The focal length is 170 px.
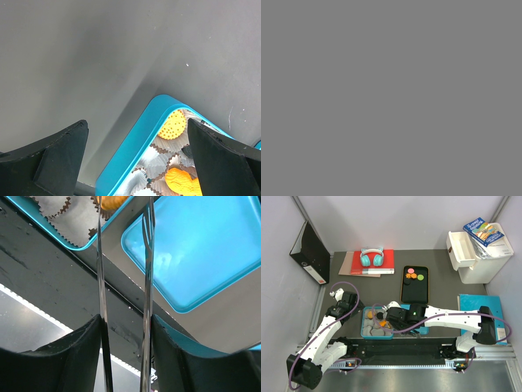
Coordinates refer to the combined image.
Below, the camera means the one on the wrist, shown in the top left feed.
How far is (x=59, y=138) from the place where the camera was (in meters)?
0.101

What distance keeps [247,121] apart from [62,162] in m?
0.300

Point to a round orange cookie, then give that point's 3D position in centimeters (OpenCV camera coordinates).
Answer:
(172, 125), at (6.0, 3.9, 24.1)

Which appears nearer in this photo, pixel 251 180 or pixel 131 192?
pixel 251 180

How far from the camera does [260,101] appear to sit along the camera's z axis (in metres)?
0.278

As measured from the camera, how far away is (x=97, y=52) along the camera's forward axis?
0.214 m

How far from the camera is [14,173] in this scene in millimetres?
63

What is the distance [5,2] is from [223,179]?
249mm

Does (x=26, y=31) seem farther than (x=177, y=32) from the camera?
No

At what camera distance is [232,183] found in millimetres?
75

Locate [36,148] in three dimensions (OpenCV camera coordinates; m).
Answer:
(-0.047, 0.025, 0.086)

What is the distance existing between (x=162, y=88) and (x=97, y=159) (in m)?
0.137

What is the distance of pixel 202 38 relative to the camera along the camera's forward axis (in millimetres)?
235

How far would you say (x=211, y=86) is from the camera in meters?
0.254

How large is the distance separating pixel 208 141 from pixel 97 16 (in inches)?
7.14

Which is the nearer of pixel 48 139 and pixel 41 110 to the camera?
pixel 48 139

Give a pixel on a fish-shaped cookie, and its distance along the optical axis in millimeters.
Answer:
[182, 180], 251 millimeters

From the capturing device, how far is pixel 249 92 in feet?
0.886

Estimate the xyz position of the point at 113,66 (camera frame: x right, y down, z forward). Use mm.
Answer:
(-22, -40, 222)
